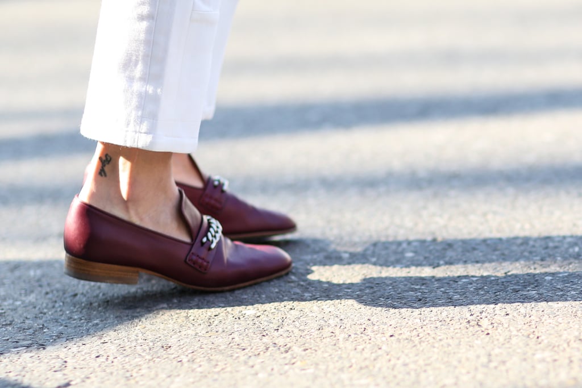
the wooden heel z distance from camera - 4 ft
the burgundy leather loafer at column 163, row 253-the spot at column 419, row 167 closer to camera - the burgundy leather loafer at column 163, row 253
nearer item, the spot at column 126, row 249 vs the spot at column 370, row 184 - the spot at column 126, row 249
range to the spot at column 118, row 291 - 5 ft
the wooden heel at column 99, row 271 → the spot at column 419, row 167 length - 2 ft
the spot at column 370, row 184 to the spot at column 126, row 249 straight line - 2 ft
